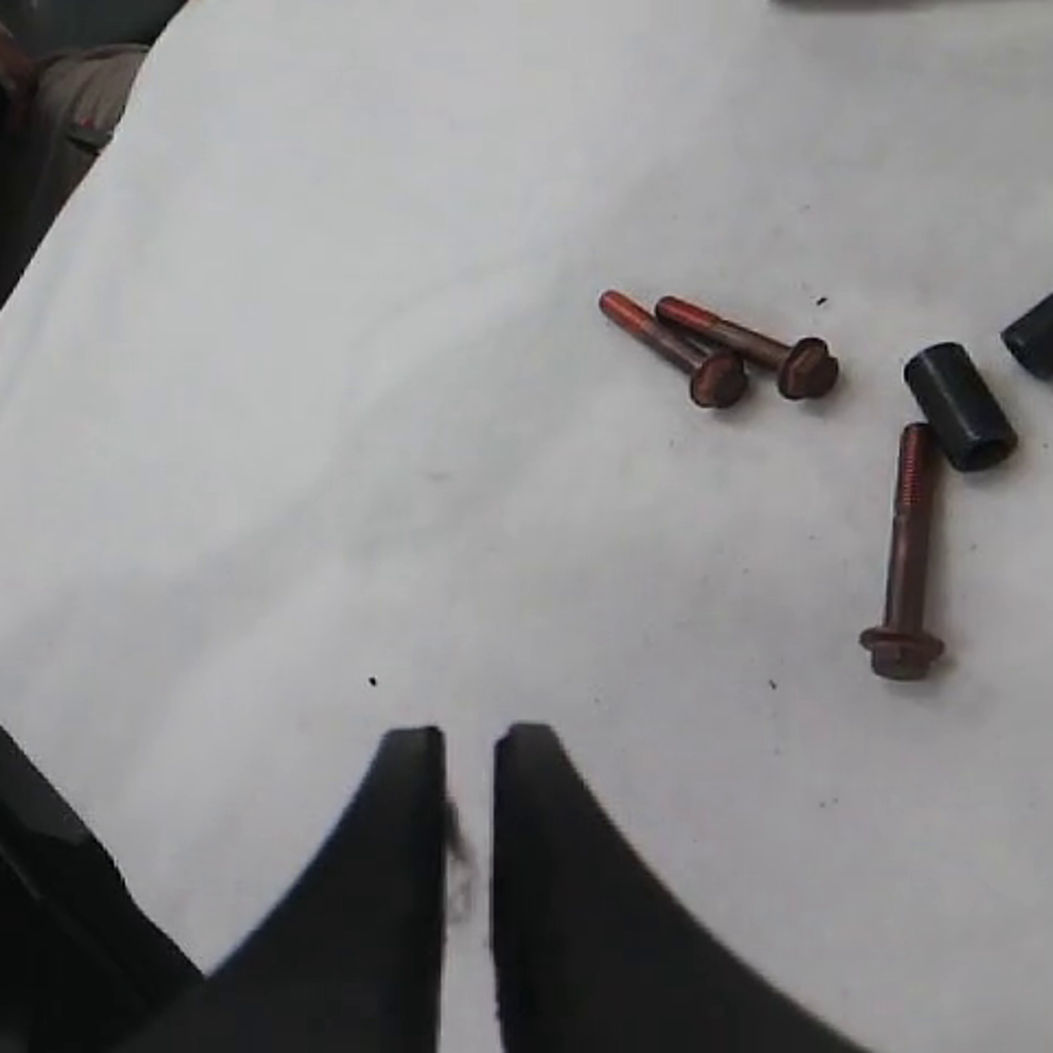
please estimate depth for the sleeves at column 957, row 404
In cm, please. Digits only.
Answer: 29.7
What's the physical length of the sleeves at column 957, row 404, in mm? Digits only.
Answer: 38
